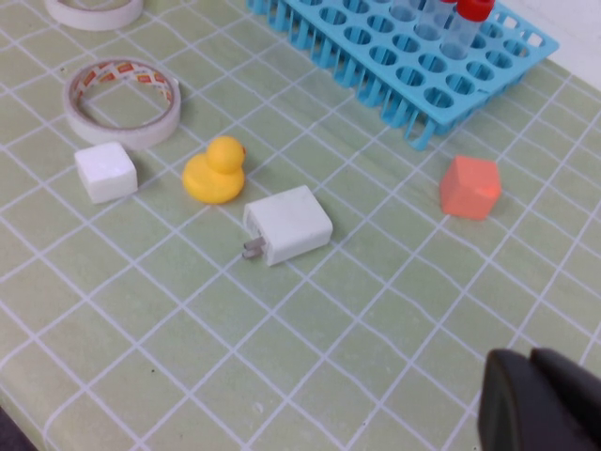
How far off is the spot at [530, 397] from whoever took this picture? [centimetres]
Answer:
About 9.1cm.
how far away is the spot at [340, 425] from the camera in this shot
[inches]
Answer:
About 14.6in.
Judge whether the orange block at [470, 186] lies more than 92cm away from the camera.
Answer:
No.
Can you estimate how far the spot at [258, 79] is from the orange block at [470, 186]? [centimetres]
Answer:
About 22.2cm.
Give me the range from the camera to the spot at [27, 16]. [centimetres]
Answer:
About 53.0cm.
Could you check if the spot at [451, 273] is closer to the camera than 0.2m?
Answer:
No.
